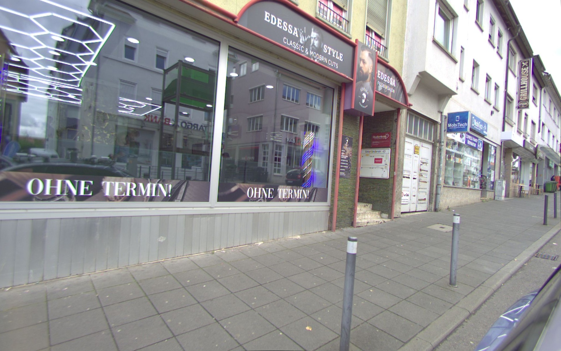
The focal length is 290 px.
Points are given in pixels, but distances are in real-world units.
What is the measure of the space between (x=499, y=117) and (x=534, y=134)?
10112 mm

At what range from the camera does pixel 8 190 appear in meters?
3.00

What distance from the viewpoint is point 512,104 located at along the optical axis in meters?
17.8

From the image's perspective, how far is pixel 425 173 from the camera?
9.82 m

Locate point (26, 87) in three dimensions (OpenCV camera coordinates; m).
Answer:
(-7.55, -2.47, 8.76)

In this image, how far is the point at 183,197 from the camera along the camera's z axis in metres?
4.21

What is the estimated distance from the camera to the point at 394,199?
8030 millimetres

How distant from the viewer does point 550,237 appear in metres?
7.07

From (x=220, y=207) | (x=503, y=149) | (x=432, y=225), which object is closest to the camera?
(x=220, y=207)

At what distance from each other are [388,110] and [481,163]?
839cm

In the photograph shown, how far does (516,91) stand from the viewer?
1747 centimetres

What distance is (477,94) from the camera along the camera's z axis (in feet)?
41.9

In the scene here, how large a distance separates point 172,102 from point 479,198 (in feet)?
45.3

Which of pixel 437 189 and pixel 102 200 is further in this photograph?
pixel 437 189

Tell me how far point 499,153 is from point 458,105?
656 cm

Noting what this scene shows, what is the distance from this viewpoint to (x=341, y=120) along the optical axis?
6.37 metres

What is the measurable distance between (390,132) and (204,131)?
23.7 ft

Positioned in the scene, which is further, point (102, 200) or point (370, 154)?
point (370, 154)

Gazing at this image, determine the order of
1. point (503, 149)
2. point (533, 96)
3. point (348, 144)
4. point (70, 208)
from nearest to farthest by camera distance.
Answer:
point (70, 208)
point (348, 144)
point (503, 149)
point (533, 96)

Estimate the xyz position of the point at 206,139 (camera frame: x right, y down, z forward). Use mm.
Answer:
(-2866, -1273, 11875)

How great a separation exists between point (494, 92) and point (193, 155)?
48.8 ft

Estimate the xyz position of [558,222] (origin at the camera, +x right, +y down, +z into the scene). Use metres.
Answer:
(9.02, 1.54, 9.28)

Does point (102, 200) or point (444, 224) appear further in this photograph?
point (444, 224)
